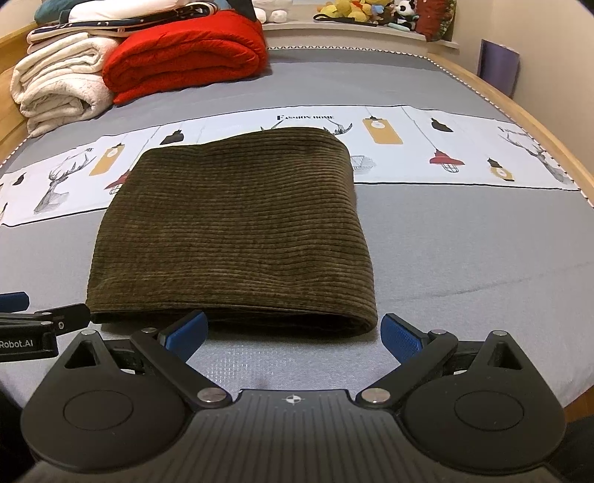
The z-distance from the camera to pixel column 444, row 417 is 0.05m.
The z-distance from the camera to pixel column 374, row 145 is 0.47m.
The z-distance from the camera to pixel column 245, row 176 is 0.32m.
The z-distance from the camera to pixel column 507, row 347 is 0.07m.
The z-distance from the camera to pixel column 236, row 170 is 0.33m.
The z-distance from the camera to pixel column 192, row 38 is 0.62m.
